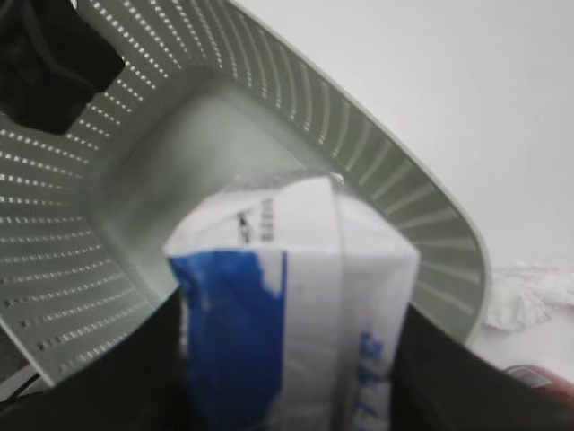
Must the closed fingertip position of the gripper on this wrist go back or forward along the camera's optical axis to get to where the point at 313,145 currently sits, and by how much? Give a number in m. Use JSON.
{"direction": "forward", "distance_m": 0.160}

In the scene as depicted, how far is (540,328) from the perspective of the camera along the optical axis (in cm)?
25.7

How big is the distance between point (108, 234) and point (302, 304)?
261 millimetres

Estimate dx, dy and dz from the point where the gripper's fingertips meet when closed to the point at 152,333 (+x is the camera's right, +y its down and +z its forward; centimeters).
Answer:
(-2.4, -0.1, -4.0)

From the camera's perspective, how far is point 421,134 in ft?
0.93

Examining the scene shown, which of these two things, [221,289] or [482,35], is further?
[482,35]

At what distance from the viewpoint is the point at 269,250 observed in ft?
0.21

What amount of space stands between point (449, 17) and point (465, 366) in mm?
277

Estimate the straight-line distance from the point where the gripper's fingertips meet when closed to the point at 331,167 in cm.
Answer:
16.9

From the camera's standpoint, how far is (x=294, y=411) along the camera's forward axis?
70 millimetres

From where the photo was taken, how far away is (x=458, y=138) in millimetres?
280

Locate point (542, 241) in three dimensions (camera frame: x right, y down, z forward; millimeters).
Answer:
(151, 26, 265)

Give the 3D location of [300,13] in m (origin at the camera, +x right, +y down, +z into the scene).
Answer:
(0.008, -0.127, 0.305)

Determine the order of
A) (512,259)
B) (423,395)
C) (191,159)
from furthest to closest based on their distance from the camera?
(191,159)
(512,259)
(423,395)

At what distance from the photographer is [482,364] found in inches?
2.79

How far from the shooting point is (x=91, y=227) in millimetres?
293

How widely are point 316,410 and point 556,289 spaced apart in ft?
0.72

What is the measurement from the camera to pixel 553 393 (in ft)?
0.73

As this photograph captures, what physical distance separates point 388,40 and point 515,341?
7.96 inches

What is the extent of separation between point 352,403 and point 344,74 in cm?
25.1

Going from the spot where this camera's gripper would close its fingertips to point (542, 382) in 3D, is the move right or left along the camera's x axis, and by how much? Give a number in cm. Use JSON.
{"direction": "right", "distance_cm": 13.4}

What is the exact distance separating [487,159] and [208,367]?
0.25 meters

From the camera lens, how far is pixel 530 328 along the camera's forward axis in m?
0.26

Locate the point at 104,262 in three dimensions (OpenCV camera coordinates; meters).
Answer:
(-0.116, 0.040, 0.278)

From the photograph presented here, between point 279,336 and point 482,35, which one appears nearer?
point 279,336

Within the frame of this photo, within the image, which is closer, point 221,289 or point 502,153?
point 221,289

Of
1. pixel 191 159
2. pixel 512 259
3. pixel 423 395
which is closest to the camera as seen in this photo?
pixel 423 395
